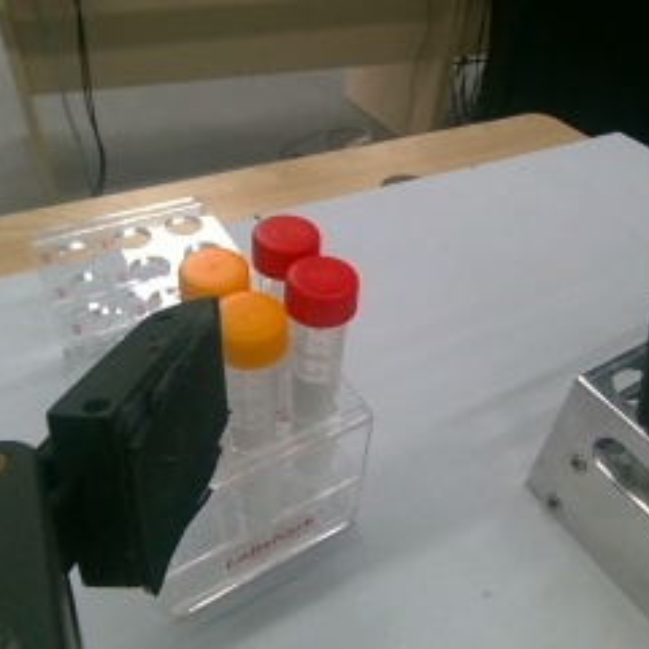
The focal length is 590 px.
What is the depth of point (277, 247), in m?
0.173
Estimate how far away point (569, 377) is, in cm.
32.6
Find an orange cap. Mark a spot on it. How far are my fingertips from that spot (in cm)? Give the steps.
Where the fingertips would meet: pixel (425, 334), depth ≈ 11.2 cm
Orange cap: pixel (252, 312), depth ≈ 15.8 cm
Ahead = object depth − fingertip depth = 15.8 − 11.2 = 4.6 cm
Right of the fingertips ≈ -4.2 cm
Down from the fingertips ≈ -0.5 cm
Total distance = √(ahead² + right² + down²) = √(4.6² + (-4.2)² + (-0.5)²) = 6.2 cm
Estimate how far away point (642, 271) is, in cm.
41.1
